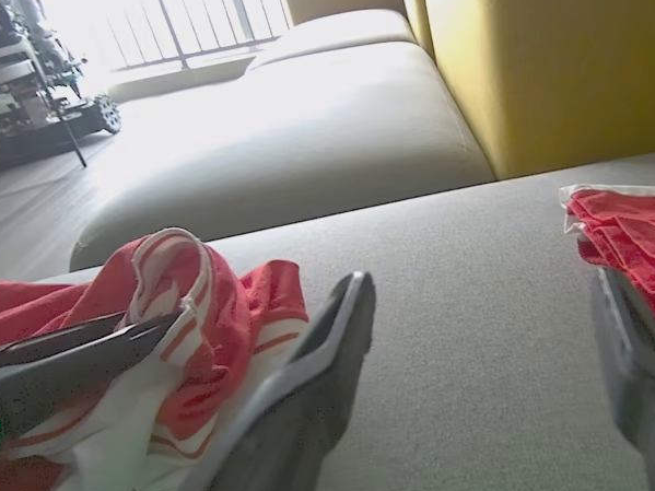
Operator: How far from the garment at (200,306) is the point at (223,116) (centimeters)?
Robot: 84.3
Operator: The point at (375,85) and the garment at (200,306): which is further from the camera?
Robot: point at (375,85)
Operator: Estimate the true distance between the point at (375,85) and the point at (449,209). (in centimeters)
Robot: 61.9
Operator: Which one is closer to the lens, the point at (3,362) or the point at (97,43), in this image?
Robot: point at (3,362)
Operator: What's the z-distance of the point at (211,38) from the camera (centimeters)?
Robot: 406.7
